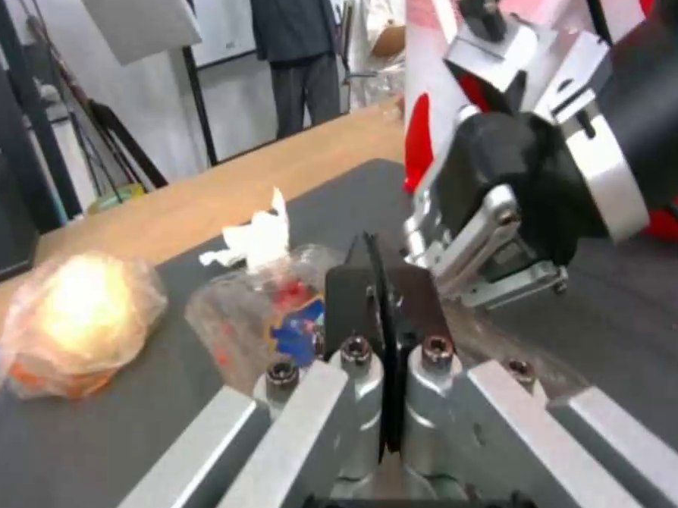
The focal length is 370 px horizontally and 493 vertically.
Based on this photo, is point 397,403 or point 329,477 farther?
point 397,403

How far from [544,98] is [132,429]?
0.239 metres

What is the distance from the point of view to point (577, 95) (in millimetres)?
117

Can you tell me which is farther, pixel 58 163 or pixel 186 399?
pixel 58 163

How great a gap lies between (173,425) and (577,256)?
280 mm

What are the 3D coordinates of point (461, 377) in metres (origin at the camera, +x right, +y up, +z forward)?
(0.028, -0.022, 0.085)

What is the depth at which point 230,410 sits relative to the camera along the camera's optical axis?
0.257 feet

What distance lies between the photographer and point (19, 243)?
425mm

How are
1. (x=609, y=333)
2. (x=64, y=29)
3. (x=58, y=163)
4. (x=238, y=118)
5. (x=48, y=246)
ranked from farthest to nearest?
1. (x=238, y=118)
2. (x=64, y=29)
3. (x=58, y=163)
4. (x=48, y=246)
5. (x=609, y=333)

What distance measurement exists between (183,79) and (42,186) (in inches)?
87.07

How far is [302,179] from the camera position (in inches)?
19.96

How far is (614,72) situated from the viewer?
4.71 inches

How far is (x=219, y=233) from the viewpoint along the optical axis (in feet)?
1.351

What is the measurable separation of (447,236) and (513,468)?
0.082m

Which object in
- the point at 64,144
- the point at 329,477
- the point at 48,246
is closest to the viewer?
the point at 329,477

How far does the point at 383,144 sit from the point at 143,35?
149.4 centimetres

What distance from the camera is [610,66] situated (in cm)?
11.9

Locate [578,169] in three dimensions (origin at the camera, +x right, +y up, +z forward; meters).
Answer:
(0.076, 0.020, 0.118)

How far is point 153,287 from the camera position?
281 millimetres

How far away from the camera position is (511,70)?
5.75 inches

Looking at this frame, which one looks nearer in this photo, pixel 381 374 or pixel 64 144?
pixel 381 374

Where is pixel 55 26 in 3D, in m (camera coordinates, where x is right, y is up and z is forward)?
(-1.649, 0.995, 2.135)

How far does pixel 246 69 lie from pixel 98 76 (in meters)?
1.006
